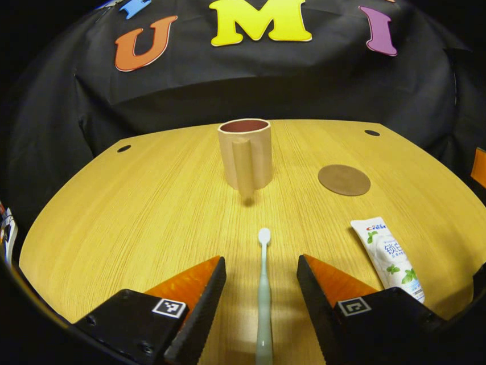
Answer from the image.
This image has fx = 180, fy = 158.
Question: Does the cup fail to be farther from the camera than the toothpaste tube?
Answer: no

Question: If the camera's far clipping plane were pulled steadily inward, which of the toothpaste tube or the cup would get clipped first?
Answer: the cup

Question: If one sentence says the toothpaste tube is not left of centre and another says the toothpaste tube is not right of centre, which sentence is wrong, the first or the second?
Answer: the second

Question: So that the arms' paths don't cross, which object should the right-hand arm in the image handle, the toothpaste tube or the cup?
Answer: the toothpaste tube

Question: Scanning this image left to right, as in English, would you reach the round brown coaster at [341, 178] before or after the centre?
Answer: after

